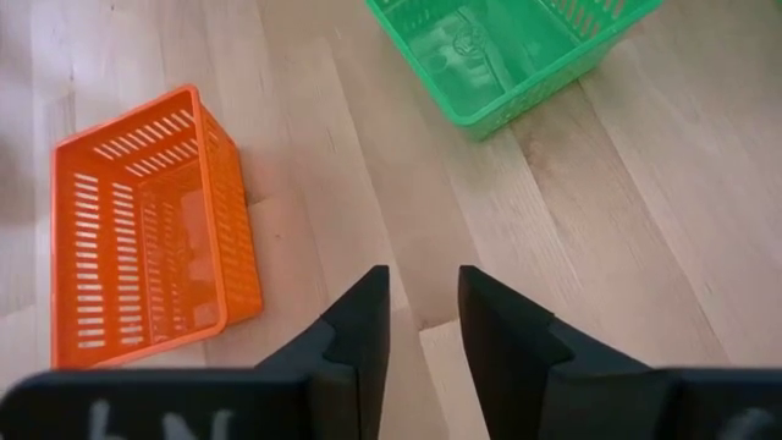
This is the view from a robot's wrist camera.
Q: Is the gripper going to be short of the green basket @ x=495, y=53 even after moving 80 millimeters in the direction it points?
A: yes
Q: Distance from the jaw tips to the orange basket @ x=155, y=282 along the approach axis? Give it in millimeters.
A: 147 millimeters
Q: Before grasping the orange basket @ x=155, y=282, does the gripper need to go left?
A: yes
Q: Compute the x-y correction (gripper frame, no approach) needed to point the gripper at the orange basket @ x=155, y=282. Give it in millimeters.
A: 177 millimeters left, then 82 millimeters down
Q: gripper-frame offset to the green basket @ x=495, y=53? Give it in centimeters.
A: 5.6 centimeters right, then 6.8 centimeters up, then 18.1 centimeters forward
